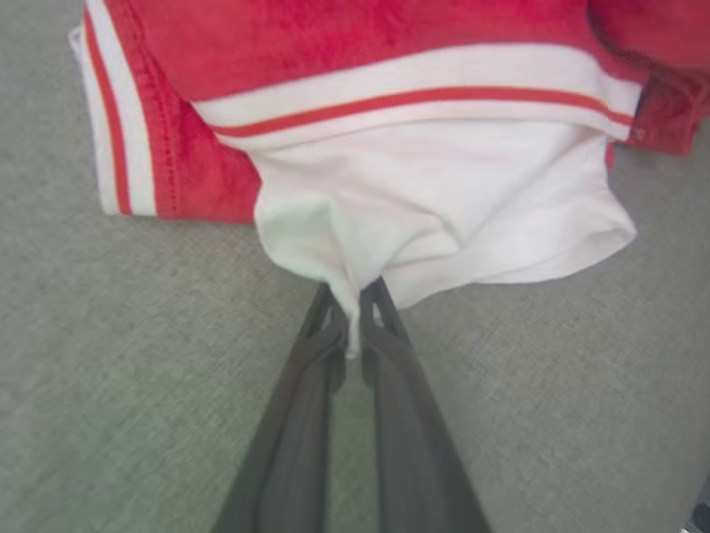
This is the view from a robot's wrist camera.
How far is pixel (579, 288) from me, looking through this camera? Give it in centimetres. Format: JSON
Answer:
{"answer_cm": 14.3}
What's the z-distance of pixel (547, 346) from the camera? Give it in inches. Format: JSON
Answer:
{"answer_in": 5.4}
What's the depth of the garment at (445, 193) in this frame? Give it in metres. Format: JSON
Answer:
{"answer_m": 0.097}
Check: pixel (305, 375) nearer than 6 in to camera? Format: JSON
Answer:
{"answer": true}
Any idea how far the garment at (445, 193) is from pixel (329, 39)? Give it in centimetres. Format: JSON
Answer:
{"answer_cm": 4.9}
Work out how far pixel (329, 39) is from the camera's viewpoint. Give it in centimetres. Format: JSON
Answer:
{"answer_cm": 8.9}
